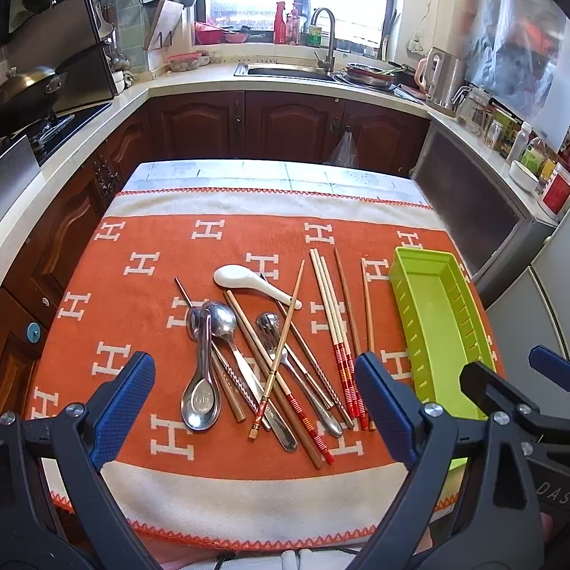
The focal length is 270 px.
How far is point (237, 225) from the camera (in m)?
0.422
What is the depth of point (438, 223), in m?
0.461
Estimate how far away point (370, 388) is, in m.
0.095
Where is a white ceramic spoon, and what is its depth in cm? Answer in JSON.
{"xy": [229, 276], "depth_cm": 34.4}
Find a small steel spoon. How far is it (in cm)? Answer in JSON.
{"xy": [202, 397], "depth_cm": 25.7}
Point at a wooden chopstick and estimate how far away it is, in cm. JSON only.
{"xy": [292, 418], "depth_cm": 24.8}
